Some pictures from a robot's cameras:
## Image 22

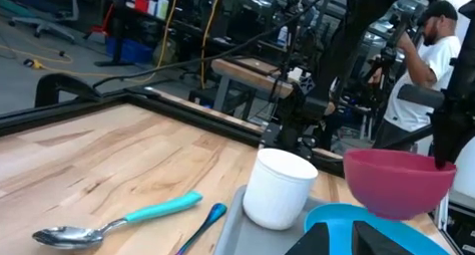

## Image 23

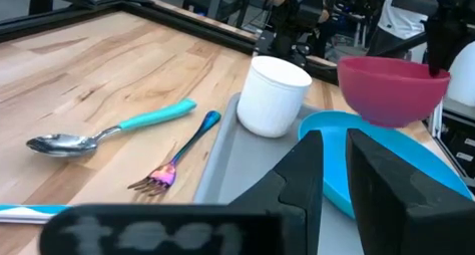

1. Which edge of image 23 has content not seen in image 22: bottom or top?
Bottom
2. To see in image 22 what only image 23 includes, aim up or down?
Down
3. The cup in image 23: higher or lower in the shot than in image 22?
Higher
